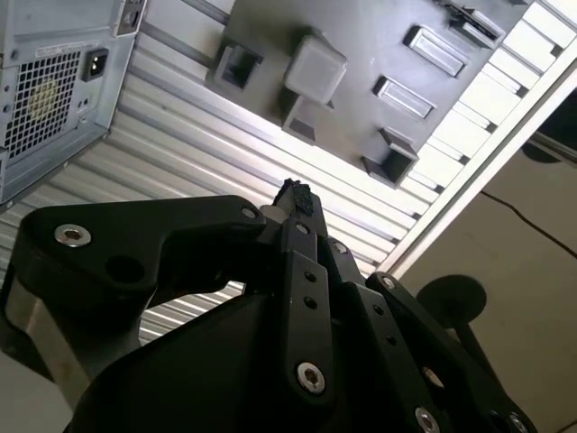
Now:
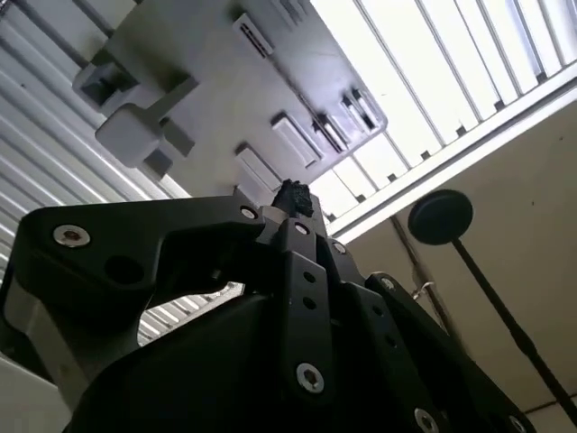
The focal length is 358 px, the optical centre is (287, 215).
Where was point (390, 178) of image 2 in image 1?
[552, 56]
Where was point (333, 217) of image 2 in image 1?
[491, 128]
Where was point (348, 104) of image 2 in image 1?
out of view
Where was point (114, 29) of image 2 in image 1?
[229, 13]
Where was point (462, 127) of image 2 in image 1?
out of view
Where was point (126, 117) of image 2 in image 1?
[313, 48]
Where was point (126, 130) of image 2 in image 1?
[315, 63]
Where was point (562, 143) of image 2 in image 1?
out of view
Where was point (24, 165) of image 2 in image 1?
[179, 183]
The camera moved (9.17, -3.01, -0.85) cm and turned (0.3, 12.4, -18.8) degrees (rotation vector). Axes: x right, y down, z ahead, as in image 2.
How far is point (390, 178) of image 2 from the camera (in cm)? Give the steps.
Same point in image 1: (552, 56)
Lens distortion: small
With the camera's turn undone = (552, 56) rotated by (-0.3, -12.4, 18.8) degrees = (478, 149)
Parallax in x = 478 - 390 = 88 px
Pixels from centre = 478 - 287 = 191 px
Depth = (focal length × move right - pixels from centre × move ahead) / parallax = (358 × 9.17 - 191 × (-0.85)) / 88 = (3282.86 - (-162.35)) / 88 = 3445.21 / 88 = 39.2 cm
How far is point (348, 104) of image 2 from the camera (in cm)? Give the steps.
Same point in image 1: out of view, so can't triangulate
Estimated depth ≈ 32.8 cm
